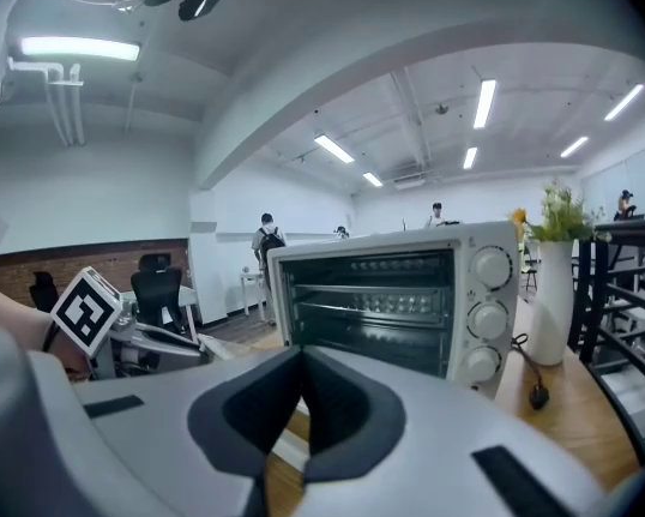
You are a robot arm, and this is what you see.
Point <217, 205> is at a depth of 8.8 feet.
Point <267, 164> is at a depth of 11.6 feet.
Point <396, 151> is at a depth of 14.5 feet.
